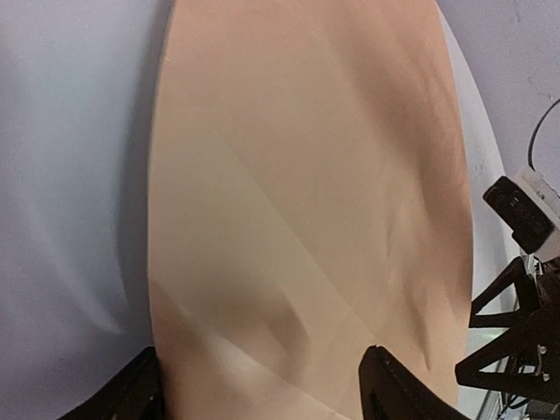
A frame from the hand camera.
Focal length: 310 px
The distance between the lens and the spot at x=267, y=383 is 4.7in.
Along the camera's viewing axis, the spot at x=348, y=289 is 6.0in out.
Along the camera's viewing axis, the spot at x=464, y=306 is 9.9in out.
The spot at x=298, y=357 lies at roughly 5.1in from the camera.
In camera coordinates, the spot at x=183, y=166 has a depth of 4.2in.
